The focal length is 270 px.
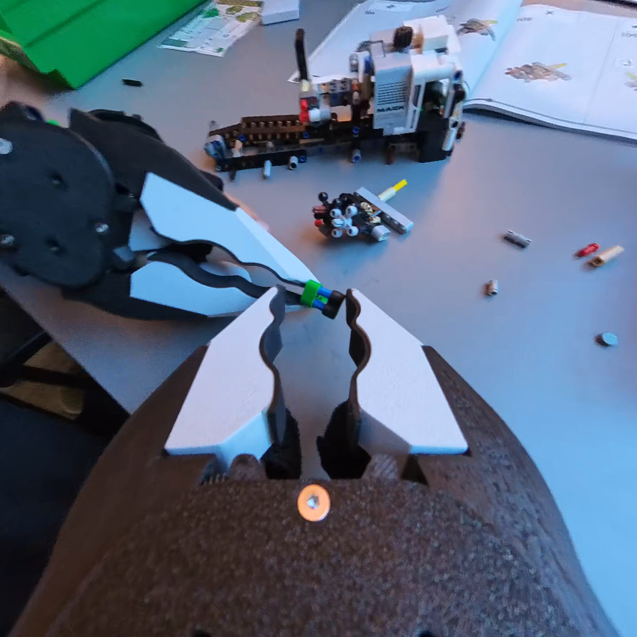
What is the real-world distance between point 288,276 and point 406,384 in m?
0.092

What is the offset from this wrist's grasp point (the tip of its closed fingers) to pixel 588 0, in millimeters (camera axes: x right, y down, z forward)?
(294, -330, 138)

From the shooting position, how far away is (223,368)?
0.277 ft

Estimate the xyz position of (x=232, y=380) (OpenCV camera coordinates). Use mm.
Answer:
(-26, 19, 80)

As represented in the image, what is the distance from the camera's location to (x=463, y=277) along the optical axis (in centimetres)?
18.2

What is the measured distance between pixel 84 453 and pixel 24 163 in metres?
0.206

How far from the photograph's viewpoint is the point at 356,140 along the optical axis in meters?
0.230

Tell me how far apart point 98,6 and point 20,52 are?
109mm

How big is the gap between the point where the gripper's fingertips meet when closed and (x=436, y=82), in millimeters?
183

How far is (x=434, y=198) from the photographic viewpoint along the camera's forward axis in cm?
21.1

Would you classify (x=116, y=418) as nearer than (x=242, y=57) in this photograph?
Yes

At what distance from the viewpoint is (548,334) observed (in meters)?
0.160

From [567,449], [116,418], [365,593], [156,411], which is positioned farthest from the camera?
[116,418]

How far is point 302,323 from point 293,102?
9.97 inches

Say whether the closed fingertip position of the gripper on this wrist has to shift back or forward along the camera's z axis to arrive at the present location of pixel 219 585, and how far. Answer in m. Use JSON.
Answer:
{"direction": "back", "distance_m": 0.112}

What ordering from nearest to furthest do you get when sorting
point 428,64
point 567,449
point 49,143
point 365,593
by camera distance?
point 365,593 → point 49,143 → point 567,449 → point 428,64

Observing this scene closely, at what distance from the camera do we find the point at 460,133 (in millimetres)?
229

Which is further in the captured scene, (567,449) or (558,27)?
(558,27)

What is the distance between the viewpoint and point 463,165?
0.221 meters

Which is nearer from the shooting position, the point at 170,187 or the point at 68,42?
the point at 170,187

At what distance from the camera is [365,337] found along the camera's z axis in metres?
0.098

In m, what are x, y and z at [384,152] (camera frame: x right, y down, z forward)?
(0.059, -0.148, 0.238)

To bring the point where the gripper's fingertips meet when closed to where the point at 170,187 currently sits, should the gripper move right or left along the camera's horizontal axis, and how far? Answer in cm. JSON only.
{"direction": "left", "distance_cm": 6.8}

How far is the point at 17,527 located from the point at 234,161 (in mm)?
294

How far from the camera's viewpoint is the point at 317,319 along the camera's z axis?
18.3 centimetres

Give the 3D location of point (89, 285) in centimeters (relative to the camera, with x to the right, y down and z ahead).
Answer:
(-11.7, -1.7, 13.7)

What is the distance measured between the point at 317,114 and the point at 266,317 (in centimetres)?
18.9
